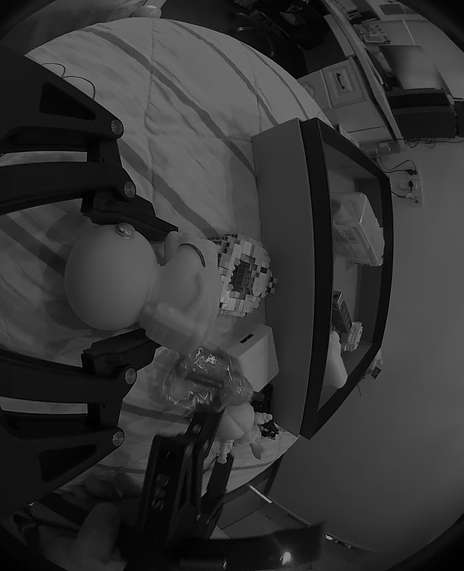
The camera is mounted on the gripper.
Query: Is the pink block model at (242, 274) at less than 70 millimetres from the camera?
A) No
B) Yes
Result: A
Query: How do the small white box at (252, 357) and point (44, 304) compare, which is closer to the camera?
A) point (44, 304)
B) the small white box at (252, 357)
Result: A
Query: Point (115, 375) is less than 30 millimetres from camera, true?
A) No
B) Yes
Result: A
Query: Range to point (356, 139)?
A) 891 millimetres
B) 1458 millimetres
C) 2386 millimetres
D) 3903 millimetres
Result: A
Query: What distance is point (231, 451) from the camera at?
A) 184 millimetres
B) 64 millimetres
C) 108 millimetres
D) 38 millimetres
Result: A
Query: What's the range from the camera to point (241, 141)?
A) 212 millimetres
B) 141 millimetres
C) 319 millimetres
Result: B
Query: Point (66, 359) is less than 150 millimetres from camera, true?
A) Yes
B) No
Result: A
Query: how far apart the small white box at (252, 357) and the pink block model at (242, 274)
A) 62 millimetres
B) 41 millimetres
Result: A
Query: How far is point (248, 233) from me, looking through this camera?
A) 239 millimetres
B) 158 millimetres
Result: B
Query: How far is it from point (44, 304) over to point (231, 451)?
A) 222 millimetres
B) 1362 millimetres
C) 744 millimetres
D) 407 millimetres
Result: A
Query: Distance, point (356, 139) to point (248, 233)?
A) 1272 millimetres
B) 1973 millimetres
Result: A
